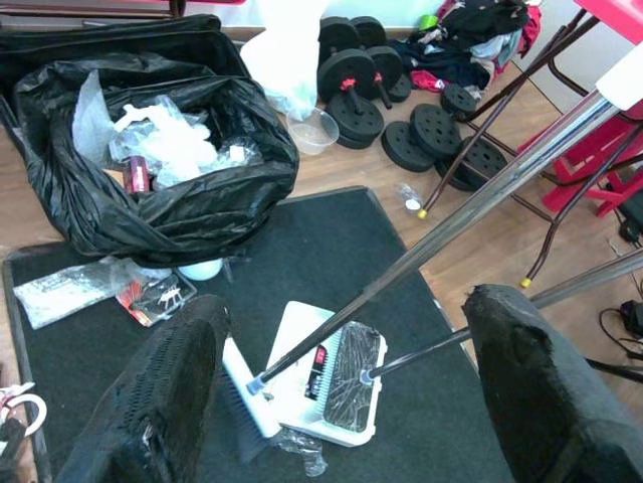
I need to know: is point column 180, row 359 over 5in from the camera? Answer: nope
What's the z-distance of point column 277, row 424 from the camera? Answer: approximately 31.9in
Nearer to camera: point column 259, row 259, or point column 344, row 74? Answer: point column 259, row 259
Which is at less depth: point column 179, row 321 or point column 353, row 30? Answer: point column 179, row 321
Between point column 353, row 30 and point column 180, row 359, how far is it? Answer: approximately 60.1in
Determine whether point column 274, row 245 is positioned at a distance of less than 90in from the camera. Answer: yep
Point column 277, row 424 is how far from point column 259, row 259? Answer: approximately 15.2in
